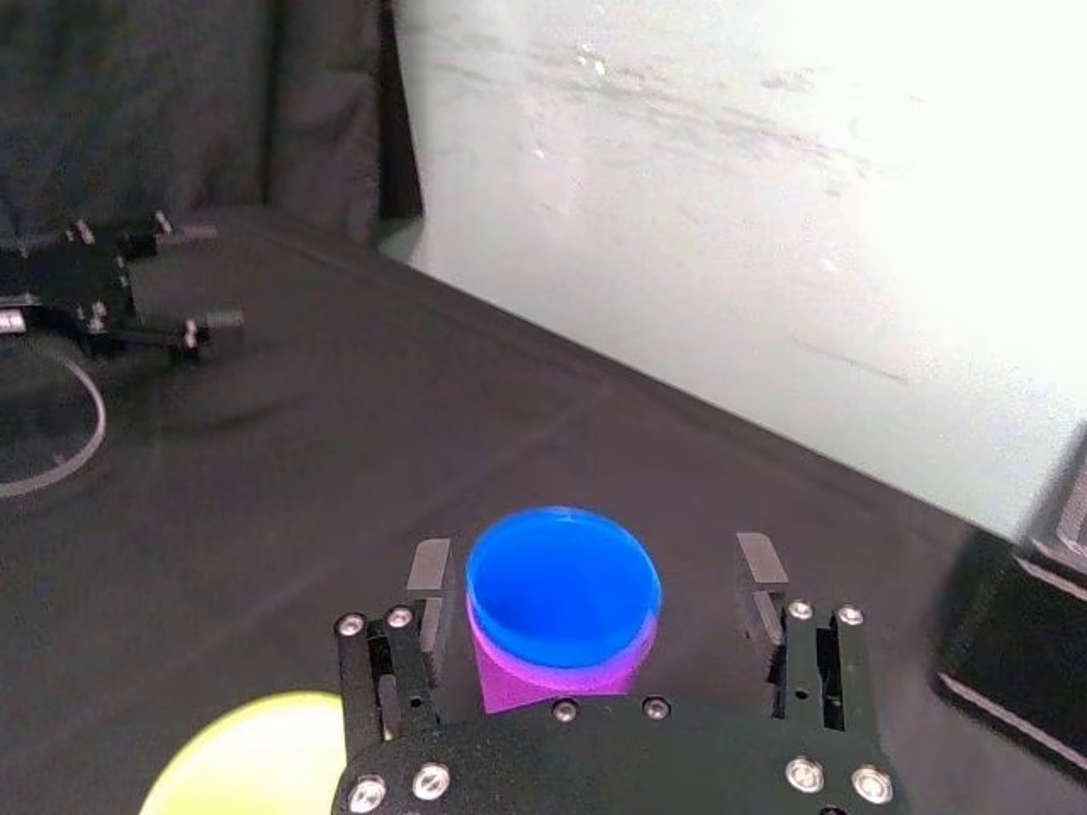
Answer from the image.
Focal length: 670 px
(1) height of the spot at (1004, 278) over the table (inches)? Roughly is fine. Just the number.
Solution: 3
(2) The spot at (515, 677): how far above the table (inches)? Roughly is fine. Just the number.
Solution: 3
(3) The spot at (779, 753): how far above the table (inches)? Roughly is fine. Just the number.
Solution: 7
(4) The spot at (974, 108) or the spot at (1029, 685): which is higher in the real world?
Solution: spot at (974, 108)
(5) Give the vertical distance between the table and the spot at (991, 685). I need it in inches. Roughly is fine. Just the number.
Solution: 1
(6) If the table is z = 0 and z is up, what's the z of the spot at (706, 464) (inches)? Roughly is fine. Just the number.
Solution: 0
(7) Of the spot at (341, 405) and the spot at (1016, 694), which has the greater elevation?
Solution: spot at (1016, 694)
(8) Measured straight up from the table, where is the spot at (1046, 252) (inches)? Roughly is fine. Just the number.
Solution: 4
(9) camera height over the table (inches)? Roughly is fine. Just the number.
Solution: 10
